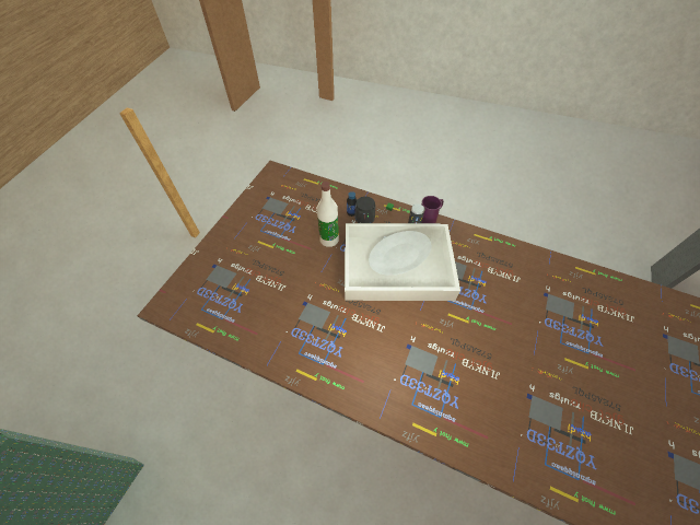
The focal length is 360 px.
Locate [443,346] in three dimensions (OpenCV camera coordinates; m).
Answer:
(0.314, 0.281, 1.211)

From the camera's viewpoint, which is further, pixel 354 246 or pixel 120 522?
pixel 120 522

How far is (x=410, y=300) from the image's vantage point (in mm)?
1304

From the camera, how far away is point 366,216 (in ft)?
4.753

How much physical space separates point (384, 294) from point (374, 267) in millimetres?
112

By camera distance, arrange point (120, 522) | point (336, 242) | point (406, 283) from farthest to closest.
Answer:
point (120, 522) → point (336, 242) → point (406, 283)

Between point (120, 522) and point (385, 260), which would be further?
point (120, 522)

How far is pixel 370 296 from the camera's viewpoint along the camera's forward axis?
1284 mm

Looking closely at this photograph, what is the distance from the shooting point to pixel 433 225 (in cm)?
140.7

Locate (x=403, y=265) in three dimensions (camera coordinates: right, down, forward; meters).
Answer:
(0.191, 0.010, 1.294)

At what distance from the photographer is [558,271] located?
1.379m

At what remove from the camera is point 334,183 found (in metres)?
1.643

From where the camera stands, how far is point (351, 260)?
4.594 feet

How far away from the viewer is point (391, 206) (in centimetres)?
154.3

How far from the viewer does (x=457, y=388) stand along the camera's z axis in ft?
3.717

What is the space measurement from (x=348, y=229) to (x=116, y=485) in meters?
1.617

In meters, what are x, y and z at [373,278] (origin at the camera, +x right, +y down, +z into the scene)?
(0.089, 0.060, 1.356)

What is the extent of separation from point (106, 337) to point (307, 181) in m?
1.656

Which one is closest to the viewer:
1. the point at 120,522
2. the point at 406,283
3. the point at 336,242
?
the point at 406,283

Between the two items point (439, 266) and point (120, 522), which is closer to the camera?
point (439, 266)

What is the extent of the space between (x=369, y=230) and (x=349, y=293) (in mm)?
296

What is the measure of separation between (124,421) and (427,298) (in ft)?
5.904

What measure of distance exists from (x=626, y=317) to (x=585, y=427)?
17.69 inches
